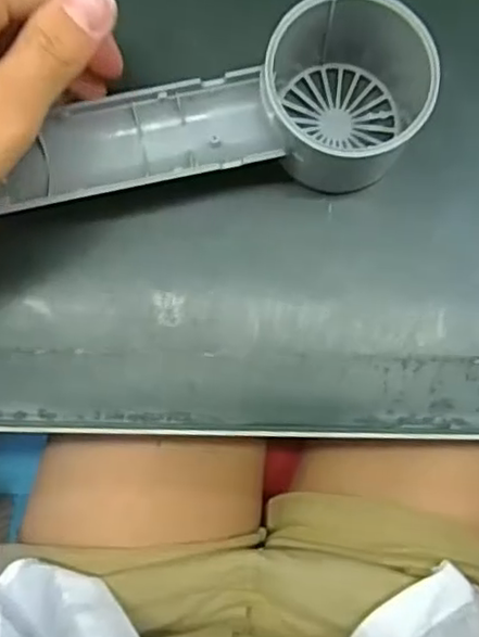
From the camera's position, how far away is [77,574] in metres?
0.398

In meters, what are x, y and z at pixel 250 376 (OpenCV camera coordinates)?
(0.005, 0.021, 0.264)

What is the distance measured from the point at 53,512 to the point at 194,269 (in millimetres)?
240

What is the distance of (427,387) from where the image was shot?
0.863ft

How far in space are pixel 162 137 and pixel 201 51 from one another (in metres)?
0.055

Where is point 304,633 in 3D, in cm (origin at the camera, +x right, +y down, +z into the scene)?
(3.8, 17.7, 39.9)

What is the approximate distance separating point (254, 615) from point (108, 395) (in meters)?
0.203

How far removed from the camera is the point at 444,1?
0.897ft

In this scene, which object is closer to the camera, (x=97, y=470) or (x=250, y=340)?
(x=250, y=340)

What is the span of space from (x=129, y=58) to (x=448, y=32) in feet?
0.423

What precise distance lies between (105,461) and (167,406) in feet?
0.648

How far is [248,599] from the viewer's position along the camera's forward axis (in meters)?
0.404

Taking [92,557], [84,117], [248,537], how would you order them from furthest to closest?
[248,537] > [92,557] > [84,117]

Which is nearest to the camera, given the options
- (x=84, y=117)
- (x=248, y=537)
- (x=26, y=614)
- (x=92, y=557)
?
(x=84, y=117)

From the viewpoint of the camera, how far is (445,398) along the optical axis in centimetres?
26.2

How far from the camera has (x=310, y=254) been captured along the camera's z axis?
268mm

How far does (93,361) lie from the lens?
26.6 cm

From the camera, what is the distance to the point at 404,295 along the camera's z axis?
26.6 centimetres

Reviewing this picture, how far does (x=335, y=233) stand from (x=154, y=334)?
80 millimetres

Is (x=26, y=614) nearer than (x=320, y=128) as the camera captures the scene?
No

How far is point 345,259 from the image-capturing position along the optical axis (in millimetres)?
267

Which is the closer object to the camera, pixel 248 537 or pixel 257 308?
pixel 257 308

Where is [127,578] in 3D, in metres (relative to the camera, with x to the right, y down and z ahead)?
(-0.063, 0.149, 0.410)
